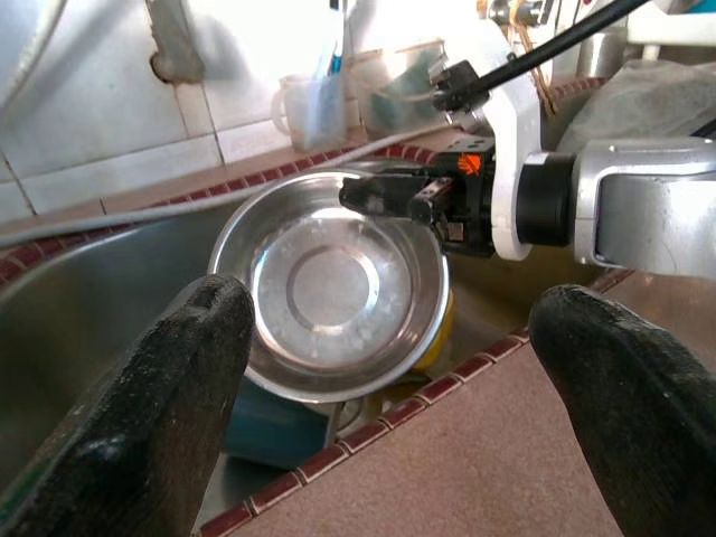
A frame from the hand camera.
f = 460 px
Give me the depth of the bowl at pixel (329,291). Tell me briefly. Somewhere near 11.5 in.
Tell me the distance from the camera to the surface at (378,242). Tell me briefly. Estimated at 11.5 in.
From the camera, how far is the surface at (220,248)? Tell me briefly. Approximately 10.9 in.
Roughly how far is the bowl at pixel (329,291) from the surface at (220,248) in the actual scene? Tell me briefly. Looks like 2.9 in.
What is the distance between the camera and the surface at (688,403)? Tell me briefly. Approximately 2.4 in.
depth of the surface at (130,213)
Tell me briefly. Estimated at 15.6 in.
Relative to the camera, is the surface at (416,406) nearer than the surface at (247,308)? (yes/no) No
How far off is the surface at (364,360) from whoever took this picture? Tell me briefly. 10.6 in or so.
